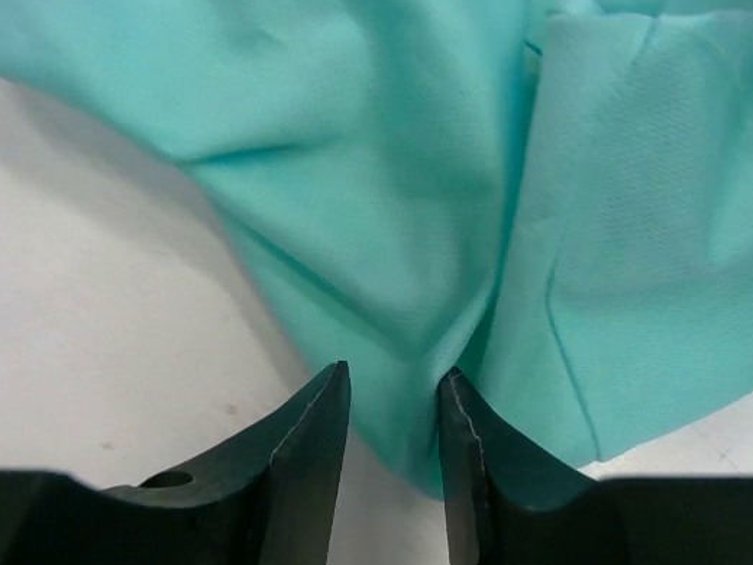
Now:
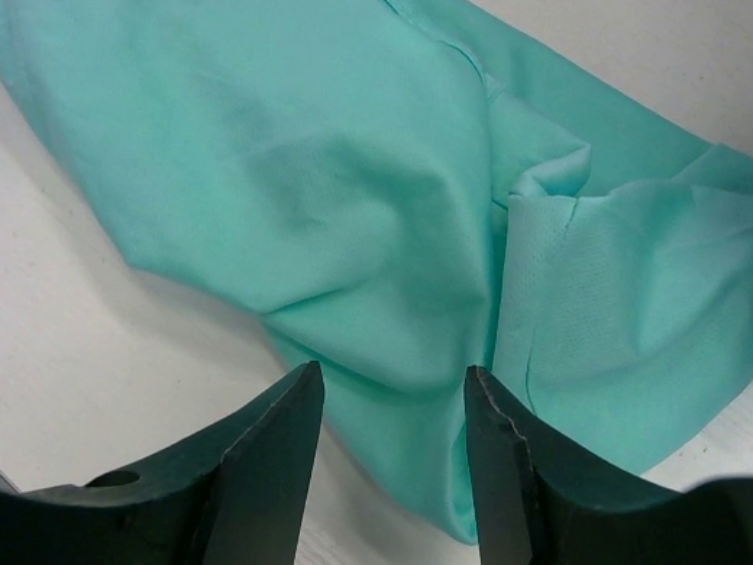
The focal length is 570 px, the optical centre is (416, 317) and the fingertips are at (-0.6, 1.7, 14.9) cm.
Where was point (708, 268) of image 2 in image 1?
out of view
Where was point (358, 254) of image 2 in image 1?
[326, 95]
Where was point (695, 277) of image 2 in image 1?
out of view
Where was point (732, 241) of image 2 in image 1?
out of view
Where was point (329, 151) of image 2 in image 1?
out of view
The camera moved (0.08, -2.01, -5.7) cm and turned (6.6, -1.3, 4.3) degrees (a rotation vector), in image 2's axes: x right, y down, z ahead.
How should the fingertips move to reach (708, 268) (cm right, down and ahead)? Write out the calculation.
In image 1: out of view, so can't triangulate
Estimated depth ~ 19.4 cm
Right of the camera ~ 10.1 cm
Down from the camera ~ -1.7 cm
From the fingertips = (right, down, depth) - fingertips = (10.1, -1.7, 19.4) - (-0.6, 1.7, 14.9) = (10.7, -3.4, 4.5) cm
Would the fingertips close on that exact spot? no
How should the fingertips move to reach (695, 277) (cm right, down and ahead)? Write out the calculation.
In image 1: out of view, so can't triangulate
Estimated depth ~ 19.3 cm
Right of the camera ~ 9.6 cm
Down from the camera ~ -1.4 cm
From the fingertips = (right, down, depth) - fingertips = (9.6, -1.4, 19.3) - (-0.6, 1.7, 14.9) = (10.2, -3.1, 4.4) cm
Would the fingertips close on that exact spot? no
